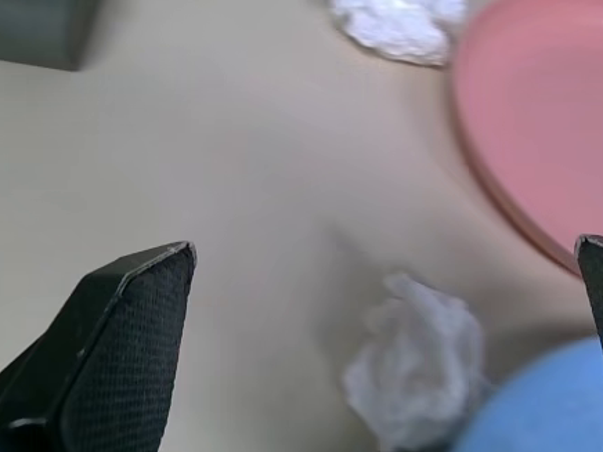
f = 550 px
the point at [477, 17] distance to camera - 247 millimetres.
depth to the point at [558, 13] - 276 millimetres.
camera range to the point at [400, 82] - 255 millimetres.
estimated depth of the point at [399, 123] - 242 millimetres.
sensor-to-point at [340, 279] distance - 197 millimetres.
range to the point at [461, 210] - 222 millimetres.
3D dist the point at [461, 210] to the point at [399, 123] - 49 millimetres.
